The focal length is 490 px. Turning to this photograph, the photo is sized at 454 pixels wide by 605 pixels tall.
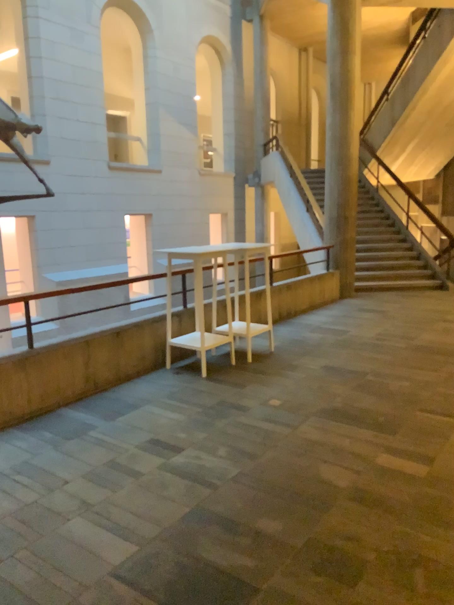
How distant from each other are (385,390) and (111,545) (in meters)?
2.66

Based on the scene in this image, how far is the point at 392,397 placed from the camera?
3984mm

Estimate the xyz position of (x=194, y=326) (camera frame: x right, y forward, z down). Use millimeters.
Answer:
(-310, 4777, 293)

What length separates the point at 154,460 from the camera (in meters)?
3.05

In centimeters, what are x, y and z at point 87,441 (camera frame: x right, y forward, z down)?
(-94, 334, 99)

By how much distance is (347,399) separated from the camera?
3.97m

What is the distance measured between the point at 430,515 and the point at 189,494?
1.24m

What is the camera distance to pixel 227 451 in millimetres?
3158

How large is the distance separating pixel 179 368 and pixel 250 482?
6.96 ft

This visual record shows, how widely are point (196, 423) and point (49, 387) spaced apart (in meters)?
1.26

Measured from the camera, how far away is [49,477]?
2.89 m

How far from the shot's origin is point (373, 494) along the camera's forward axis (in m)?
2.65

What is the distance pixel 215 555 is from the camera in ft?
7.28

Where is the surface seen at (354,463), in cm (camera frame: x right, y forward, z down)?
(77, 297, 101)

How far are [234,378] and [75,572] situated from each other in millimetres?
2528

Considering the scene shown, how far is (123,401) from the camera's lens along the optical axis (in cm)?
404

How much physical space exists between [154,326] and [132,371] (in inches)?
18.8

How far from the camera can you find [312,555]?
7.23 feet
